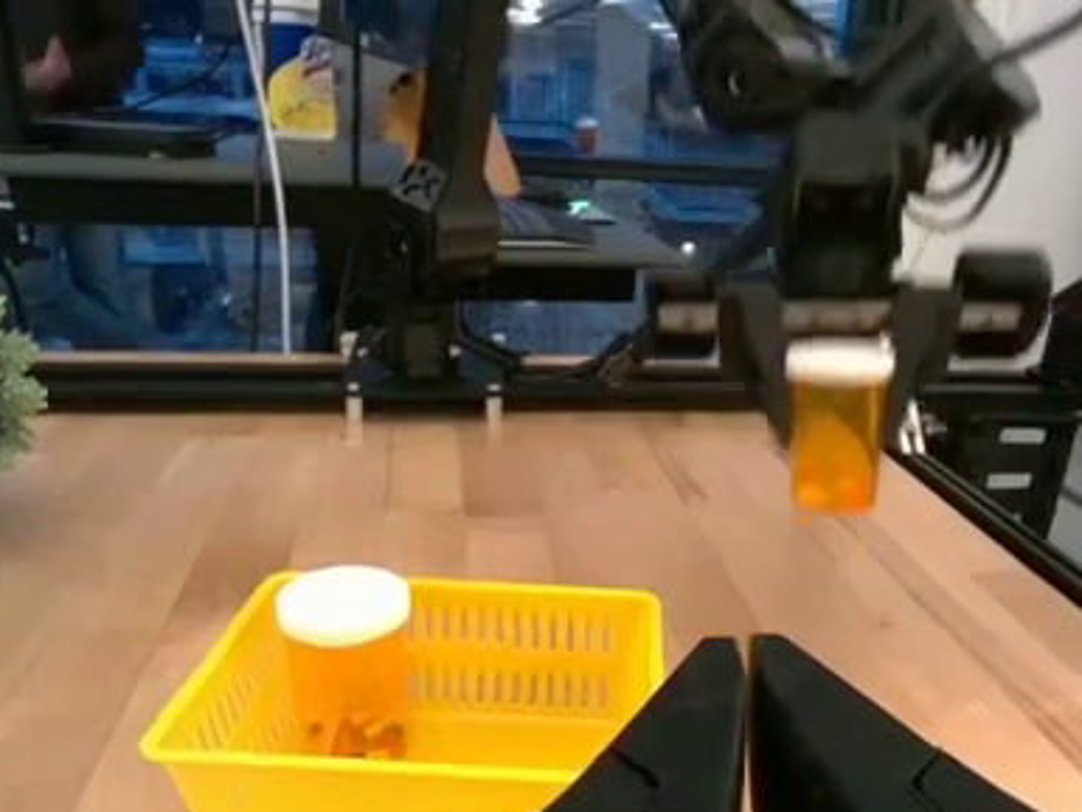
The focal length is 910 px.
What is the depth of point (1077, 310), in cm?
81.3
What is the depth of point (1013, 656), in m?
0.446
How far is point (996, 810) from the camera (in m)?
0.064
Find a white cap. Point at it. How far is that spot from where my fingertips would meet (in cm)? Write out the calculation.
Where the fingertips would meet: at (725, 673), depth ≈ 11.0 cm
White cap: at (838, 358), depth ≈ 38.5 cm
Forward = object depth - fingertip depth = 38.5 - 11.0 = 27.5 cm
Right of the fingertips ≈ 7.3 cm
Down from the fingertips ≈ -8.5 cm
Distance = sqrt(forward^2 + right^2 + down^2) = sqrt(27.5^2 + 7.3^2 + (-8.5)^2) = 29.7 cm
